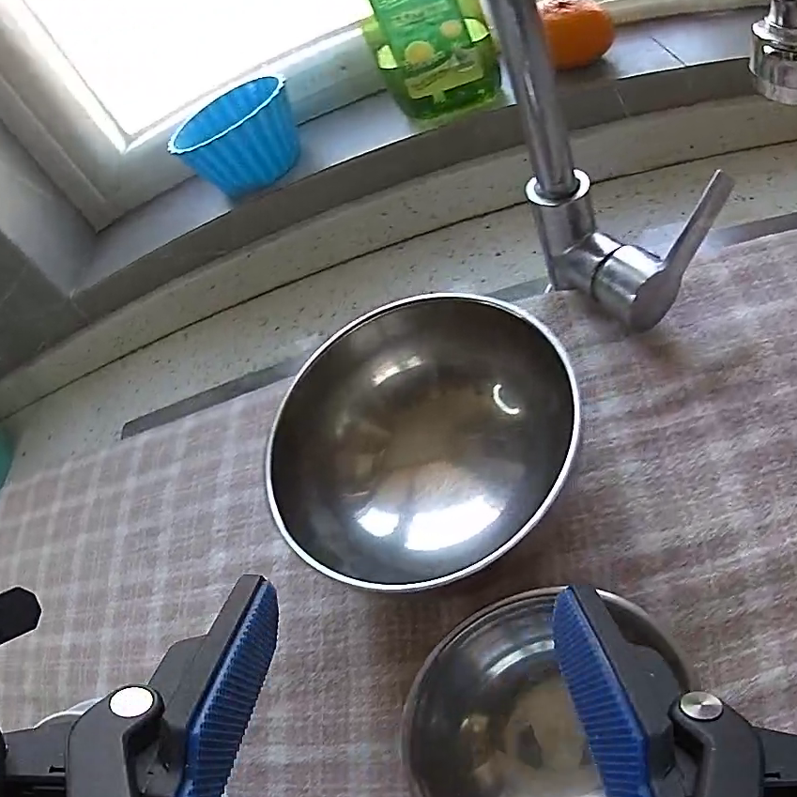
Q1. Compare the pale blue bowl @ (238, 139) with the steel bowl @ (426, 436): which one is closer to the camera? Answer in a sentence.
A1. From the camera's viewpoint, the closer of the pale blue bowl @ (238, 139) and the steel bowl @ (426, 436) is the steel bowl.

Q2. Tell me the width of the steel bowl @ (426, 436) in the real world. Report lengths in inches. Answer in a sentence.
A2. From the image, the width of the steel bowl @ (426, 436) is estimated at 6 in.

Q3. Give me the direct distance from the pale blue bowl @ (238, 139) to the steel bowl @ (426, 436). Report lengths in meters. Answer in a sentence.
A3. The direct distance between the pale blue bowl @ (238, 139) and the steel bowl @ (426, 436) works out to 0.29 m.

